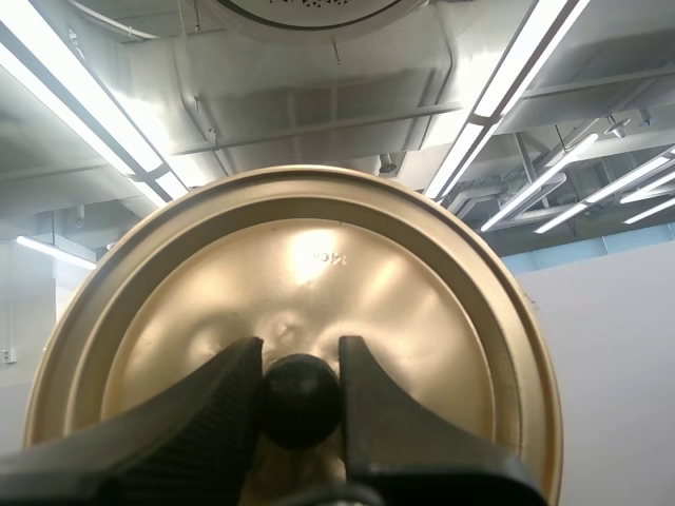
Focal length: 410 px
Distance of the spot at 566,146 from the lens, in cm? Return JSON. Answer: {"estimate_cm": 380}
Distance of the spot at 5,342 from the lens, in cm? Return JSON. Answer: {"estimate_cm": 375}
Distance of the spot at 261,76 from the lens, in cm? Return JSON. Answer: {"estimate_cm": 199}
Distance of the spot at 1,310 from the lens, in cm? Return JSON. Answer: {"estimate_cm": 378}
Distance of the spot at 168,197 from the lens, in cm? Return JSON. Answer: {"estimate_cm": 252}
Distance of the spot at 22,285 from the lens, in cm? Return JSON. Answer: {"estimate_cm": 387}
